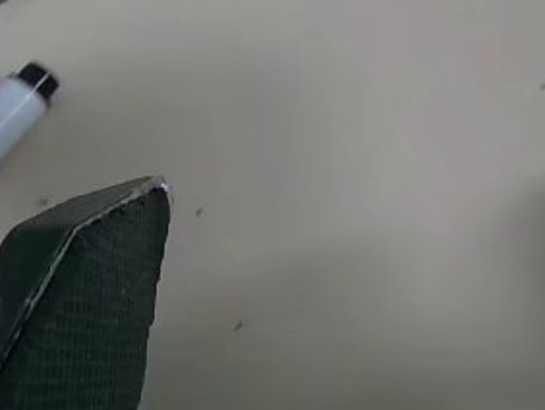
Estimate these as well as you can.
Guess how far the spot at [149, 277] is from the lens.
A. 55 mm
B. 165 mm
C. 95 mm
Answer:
C
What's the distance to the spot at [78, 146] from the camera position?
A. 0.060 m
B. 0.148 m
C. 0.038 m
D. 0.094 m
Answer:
B
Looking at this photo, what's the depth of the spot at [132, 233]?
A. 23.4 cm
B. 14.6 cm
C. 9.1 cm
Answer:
C
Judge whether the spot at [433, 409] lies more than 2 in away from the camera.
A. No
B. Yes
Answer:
B
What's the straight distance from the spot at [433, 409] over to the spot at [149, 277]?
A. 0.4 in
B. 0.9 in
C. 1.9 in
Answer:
C
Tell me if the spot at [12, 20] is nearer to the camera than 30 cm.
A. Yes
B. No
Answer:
A
